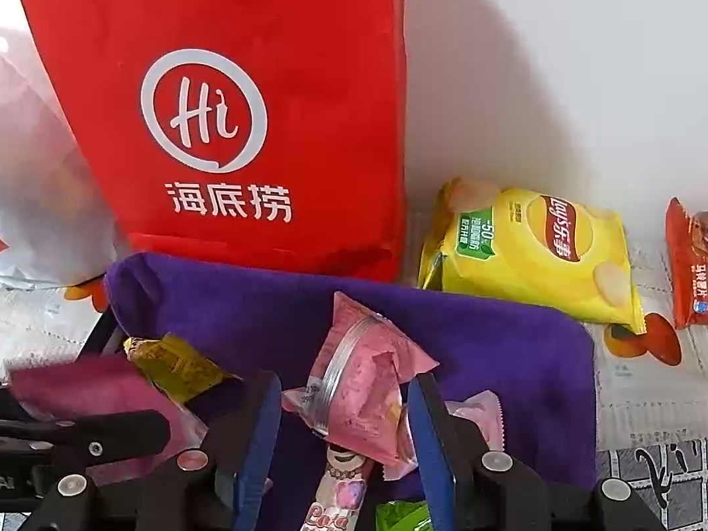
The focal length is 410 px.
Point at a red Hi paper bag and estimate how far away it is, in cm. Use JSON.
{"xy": [224, 57], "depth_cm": 18.2}
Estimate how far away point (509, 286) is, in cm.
27.0
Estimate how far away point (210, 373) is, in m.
0.246
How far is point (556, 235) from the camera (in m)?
0.284
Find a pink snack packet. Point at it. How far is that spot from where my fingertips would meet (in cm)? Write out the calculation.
Where the fingertips would meet: at (348, 392), depth ≈ 12.9 cm
Pink snack packet: at (349, 401), depth ≈ 21.1 cm
Ahead = object depth − fingertip depth = 21.1 − 12.9 = 8.2 cm
Right of the fingertips ≈ 0.1 cm
Down from the fingertips ≈ 2.8 cm
Total distance = √(ahead² + right² + down²) = √(8.2² + 0.1² + 2.8²) = 8.7 cm
